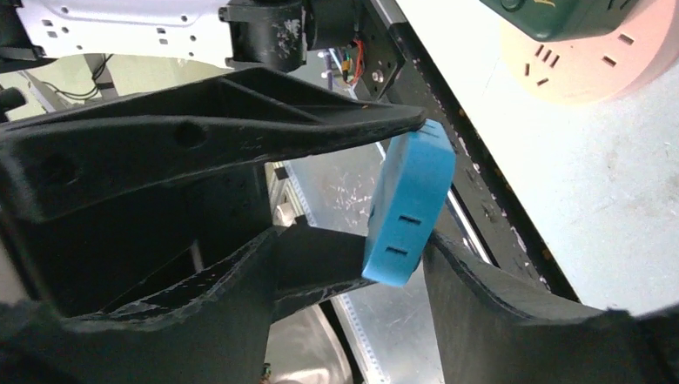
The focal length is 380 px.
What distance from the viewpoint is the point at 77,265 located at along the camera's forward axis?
0.372 feet

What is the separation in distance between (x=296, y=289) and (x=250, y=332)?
43 mm

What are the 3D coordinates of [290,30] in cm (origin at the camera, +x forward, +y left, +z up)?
(37.3, 4.9, 16.0)

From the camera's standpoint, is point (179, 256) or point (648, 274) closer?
point (179, 256)

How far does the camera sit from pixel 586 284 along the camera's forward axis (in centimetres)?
27.8

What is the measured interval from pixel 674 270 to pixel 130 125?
297 millimetres

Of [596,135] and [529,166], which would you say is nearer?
[596,135]

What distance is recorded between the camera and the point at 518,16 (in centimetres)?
17.3

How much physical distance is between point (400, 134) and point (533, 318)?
83 mm

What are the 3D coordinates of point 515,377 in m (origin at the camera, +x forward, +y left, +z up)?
(0.060, -0.029, -0.030)

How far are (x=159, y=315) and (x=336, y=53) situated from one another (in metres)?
0.471

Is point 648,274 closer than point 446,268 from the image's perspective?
No

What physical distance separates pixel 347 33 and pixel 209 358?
0.408 meters

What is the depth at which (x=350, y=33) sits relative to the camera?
423 mm

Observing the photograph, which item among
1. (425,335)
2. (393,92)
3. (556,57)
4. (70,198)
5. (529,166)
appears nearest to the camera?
(70,198)

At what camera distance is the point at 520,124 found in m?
0.290

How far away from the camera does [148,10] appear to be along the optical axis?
1.178 ft

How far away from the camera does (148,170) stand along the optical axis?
0.352 ft

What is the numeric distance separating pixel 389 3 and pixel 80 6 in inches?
11.75

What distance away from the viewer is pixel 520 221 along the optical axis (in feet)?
1.048

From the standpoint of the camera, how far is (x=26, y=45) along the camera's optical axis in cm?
37.6

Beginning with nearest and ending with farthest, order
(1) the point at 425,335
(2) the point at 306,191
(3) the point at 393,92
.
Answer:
(3) the point at 393,92 → (1) the point at 425,335 → (2) the point at 306,191

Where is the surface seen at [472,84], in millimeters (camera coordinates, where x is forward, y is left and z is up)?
(320, -116, 94)
